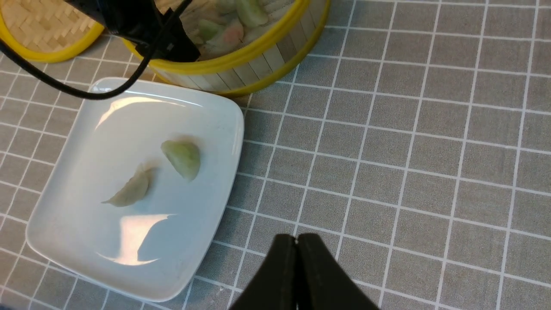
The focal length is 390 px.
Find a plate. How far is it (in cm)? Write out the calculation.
Location: (86, 206)
Edge pixels: (96, 283), (184, 88)
Size in the image = sqrt((184 - 96)^2 + (283 - 88)^2) = 214 px
Real size ≈ 24.0 cm
Distance = focal length * real size / size in the image = 390 * 24.0 / 214 = 43.7 cm
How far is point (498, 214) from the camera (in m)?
0.35
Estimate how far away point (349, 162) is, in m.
0.41
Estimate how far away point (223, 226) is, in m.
0.42
